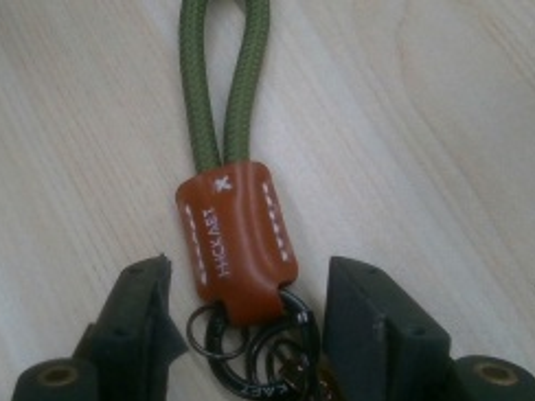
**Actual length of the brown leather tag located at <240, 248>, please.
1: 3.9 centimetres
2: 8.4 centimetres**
1: 3.9 centimetres

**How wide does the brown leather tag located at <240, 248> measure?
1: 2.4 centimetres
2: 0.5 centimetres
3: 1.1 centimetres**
1: 2.4 centimetres

